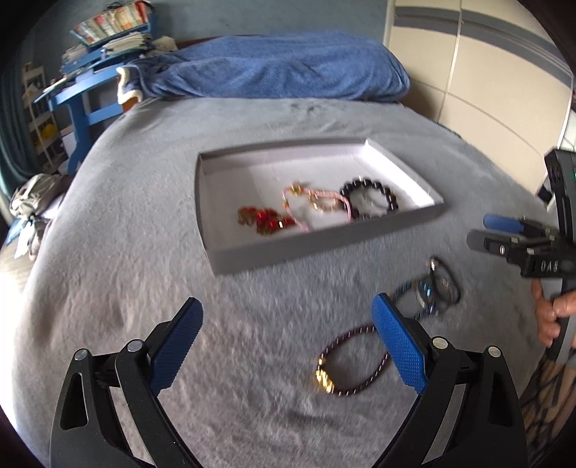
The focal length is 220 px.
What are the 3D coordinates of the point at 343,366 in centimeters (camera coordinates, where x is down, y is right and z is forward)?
(9.5, 4.1, 14.1)

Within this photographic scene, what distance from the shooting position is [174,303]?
16.7cm

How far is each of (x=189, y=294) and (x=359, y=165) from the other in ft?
1.037

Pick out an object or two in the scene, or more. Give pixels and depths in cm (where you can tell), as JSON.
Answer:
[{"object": "grey tray", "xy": [324, 239], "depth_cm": 19.9}, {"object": "black bead bracelet", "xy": [371, 198]}, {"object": "pink cord bracelet", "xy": [317, 203]}, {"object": "grey blanket", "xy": [126, 252], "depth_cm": 19.7}, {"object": "dark purple bracelet", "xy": [351, 363]}]

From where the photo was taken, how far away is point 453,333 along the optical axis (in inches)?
5.99

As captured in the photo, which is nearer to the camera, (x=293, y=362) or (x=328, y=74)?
(x=293, y=362)

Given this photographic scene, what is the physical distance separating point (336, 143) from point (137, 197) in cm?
32.5

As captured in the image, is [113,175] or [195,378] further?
[113,175]

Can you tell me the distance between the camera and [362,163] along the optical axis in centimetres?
35.3

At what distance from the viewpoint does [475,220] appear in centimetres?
27.9

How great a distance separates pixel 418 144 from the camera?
50.0cm

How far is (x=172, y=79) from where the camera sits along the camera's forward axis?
65.8 centimetres

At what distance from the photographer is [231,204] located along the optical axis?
10.15 inches

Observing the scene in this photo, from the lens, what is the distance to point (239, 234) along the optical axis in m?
0.224

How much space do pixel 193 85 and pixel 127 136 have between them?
48.0cm

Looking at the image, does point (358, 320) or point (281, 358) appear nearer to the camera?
point (281, 358)

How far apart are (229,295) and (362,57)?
1.168 m

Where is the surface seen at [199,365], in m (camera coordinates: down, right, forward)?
(0.093, -0.065, 0.133)
